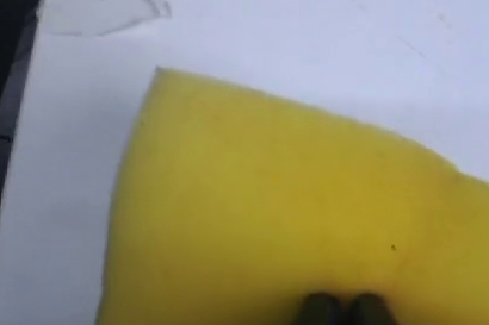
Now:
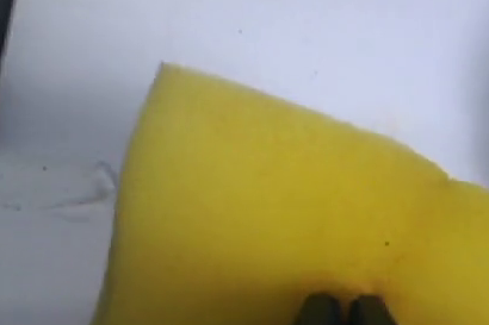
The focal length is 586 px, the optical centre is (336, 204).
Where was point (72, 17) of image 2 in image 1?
out of view
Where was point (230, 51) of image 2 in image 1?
out of view
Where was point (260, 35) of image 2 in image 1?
out of view
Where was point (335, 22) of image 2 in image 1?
out of view
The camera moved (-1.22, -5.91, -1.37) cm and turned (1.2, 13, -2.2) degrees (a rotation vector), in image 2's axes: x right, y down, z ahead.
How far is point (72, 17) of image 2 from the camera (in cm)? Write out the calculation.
Same point in image 1: out of view, so can't triangulate
Estimated depth ≈ 22.3 cm
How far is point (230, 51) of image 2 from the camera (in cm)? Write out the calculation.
Same point in image 1: out of view, so can't triangulate
Estimated depth ≈ 23.6 cm
